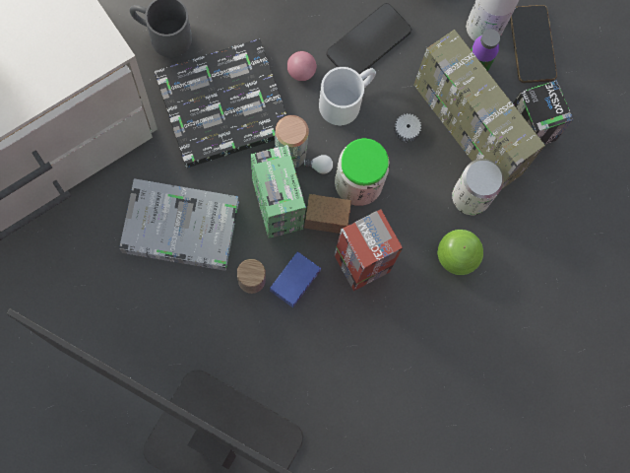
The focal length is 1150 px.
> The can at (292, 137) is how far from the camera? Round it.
about 1.8 m
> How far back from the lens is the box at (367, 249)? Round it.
about 1.7 m
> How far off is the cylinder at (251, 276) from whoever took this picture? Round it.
about 1.8 m
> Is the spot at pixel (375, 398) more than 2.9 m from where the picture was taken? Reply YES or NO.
NO
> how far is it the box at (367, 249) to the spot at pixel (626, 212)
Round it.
about 0.5 m
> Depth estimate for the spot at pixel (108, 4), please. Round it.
about 2.0 m
